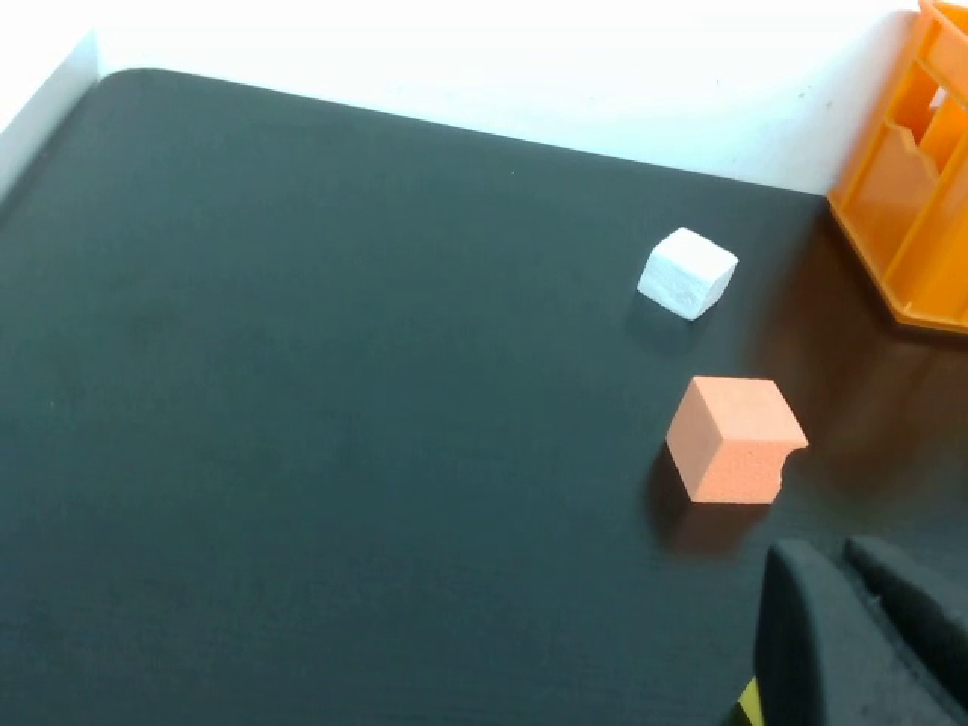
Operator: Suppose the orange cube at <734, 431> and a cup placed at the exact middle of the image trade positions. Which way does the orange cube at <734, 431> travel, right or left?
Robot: Left
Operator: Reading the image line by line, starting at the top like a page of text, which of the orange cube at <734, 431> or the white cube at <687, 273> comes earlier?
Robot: The white cube
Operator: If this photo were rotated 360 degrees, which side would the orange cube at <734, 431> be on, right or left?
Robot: Right
